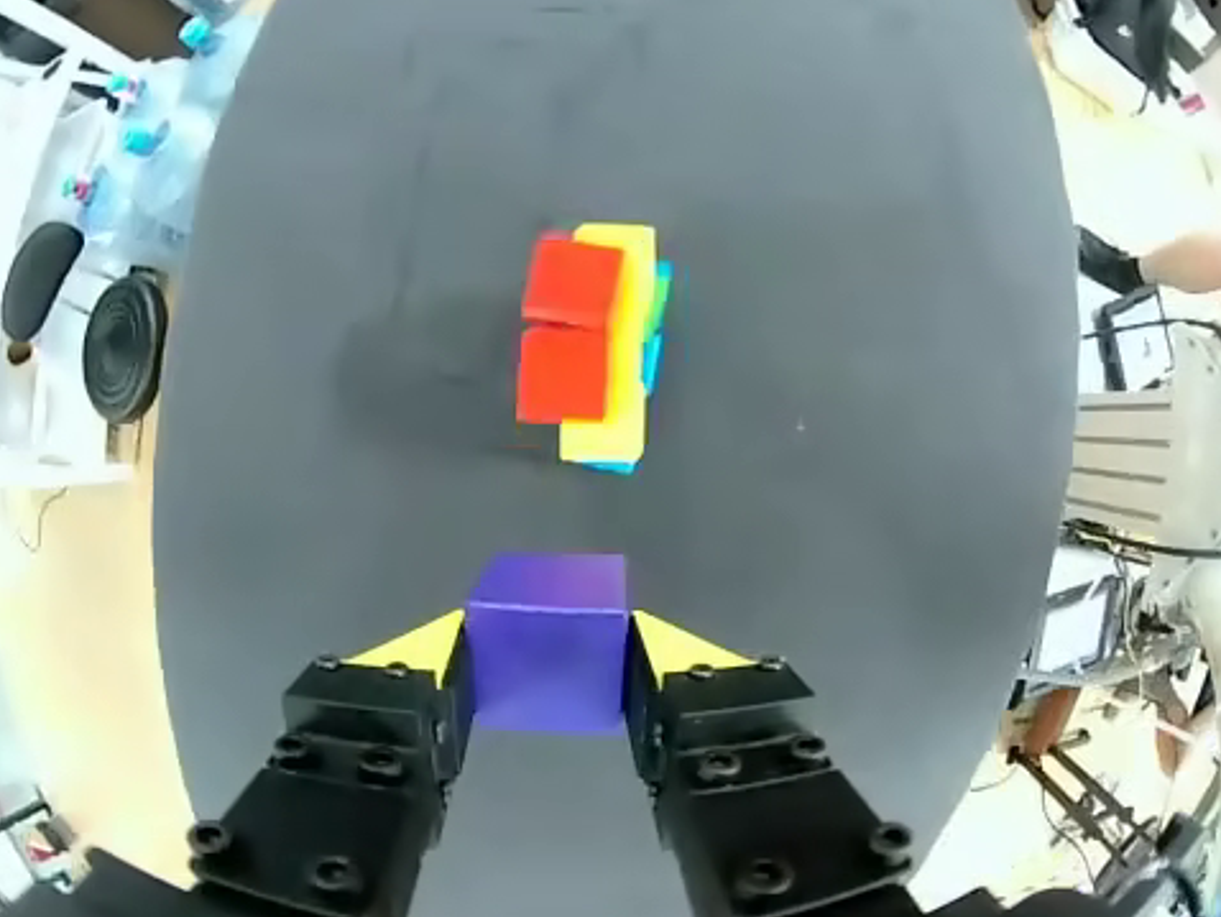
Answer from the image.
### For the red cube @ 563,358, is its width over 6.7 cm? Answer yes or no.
no

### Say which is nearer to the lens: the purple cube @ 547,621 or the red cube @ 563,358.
The purple cube is closest.

